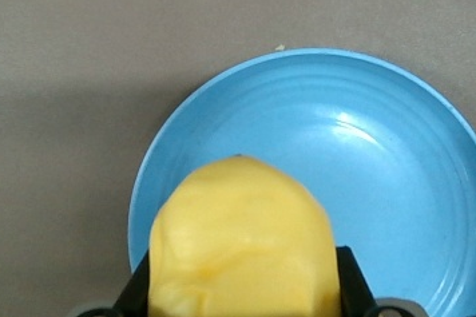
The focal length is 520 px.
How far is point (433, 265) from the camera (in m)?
0.275
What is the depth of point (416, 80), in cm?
26.1
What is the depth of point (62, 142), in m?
0.297
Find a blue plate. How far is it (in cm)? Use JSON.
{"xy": [396, 166], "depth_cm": 28.0}
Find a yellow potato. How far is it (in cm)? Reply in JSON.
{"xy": [245, 308], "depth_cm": 11.3}
